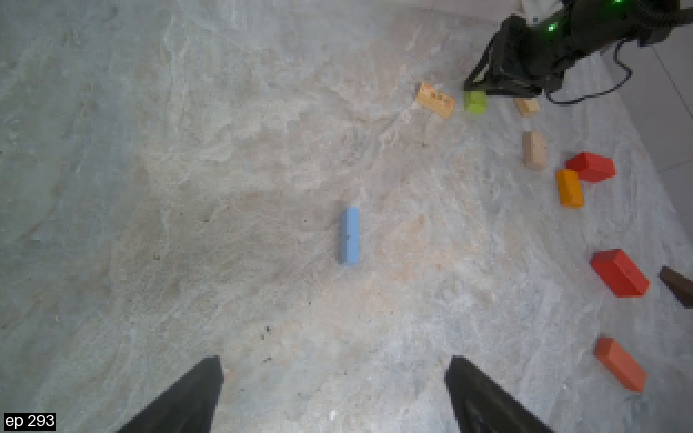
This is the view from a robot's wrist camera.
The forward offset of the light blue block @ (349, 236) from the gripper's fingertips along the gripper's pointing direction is 178 millimeters.
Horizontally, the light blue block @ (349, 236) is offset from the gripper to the right.
